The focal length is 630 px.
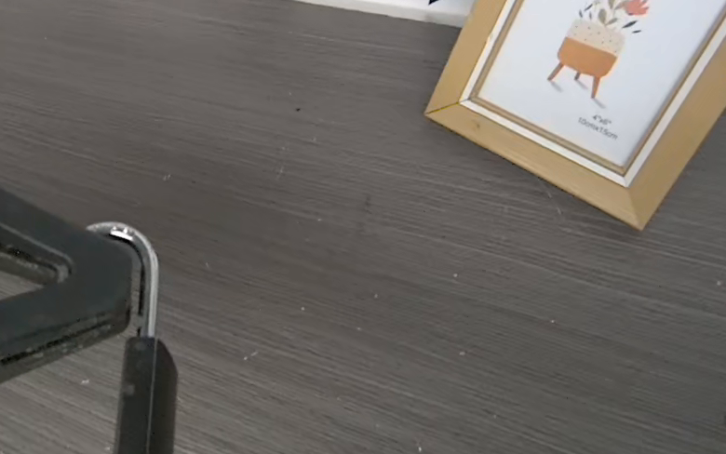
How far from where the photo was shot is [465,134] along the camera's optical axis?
0.468 m

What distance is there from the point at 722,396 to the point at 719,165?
0.153 meters

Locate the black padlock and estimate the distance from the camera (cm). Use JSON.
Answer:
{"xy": [142, 412], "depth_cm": 13.7}

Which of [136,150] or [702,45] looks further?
[136,150]

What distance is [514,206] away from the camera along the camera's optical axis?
17.73 inches

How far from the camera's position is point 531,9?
0.435m

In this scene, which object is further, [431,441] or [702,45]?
[702,45]

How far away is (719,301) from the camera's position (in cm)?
42.9

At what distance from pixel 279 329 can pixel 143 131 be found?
0.185m

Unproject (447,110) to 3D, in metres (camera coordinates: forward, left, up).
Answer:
(0.469, -0.053, 0.078)

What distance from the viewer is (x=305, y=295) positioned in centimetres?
39.8

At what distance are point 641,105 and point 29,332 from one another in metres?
0.386

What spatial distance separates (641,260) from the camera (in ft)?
1.436

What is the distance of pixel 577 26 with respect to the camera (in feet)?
1.404

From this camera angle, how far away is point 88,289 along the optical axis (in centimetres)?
14.2

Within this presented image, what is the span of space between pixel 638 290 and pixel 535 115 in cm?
11.2

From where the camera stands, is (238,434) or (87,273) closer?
(87,273)

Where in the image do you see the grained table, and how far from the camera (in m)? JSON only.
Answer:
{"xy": [578, 403], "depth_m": 0.385}

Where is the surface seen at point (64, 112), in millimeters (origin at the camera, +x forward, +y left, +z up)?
(460, 240, 85)
